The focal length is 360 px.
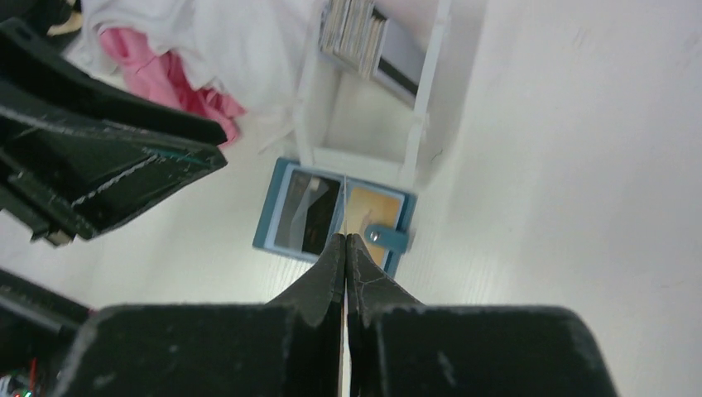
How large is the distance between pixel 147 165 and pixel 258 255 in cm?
24.0

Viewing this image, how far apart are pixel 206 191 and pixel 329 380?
0.419 m

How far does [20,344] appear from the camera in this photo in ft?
1.524

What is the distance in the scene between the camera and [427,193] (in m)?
0.379

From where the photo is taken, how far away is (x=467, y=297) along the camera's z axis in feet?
1.193

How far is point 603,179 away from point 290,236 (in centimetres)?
31.6

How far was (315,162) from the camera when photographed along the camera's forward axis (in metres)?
0.371

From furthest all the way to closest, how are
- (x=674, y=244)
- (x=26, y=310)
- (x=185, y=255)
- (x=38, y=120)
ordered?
(x=26, y=310) > (x=185, y=255) > (x=674, y=244) > (x=38, y=120)

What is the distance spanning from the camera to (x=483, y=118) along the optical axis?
14.57 inches

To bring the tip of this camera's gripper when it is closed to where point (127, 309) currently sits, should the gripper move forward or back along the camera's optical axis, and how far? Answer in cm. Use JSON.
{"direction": "back", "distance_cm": 11.6}

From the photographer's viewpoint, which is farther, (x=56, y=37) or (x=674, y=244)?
(x=56, y=37)

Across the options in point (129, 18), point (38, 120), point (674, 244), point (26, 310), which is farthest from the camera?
point (26, 310)

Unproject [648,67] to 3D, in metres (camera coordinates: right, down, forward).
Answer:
(0.286, -0.127, 0.339)

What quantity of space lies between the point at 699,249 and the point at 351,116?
35.2 cm

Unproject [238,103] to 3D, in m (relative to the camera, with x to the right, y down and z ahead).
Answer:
(-0.121, -0.105, 0.389)

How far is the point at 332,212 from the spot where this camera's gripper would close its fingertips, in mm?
239

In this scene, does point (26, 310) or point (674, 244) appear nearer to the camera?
point (674, 244)

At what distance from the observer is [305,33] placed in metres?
0.371

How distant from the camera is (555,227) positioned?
348 millimetres

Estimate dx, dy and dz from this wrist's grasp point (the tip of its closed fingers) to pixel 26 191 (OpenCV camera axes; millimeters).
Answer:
(-153, -21, 21)

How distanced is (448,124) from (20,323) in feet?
1.993

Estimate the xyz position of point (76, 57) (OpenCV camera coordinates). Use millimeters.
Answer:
(-376, -196, 489)

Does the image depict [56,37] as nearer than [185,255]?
No

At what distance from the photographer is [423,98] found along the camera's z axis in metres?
0.311

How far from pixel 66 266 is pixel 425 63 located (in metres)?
0.529

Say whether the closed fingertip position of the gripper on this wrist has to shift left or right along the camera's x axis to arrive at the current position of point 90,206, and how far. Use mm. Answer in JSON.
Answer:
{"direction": "left", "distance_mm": 138}

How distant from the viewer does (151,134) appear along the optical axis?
18.8 centimetres
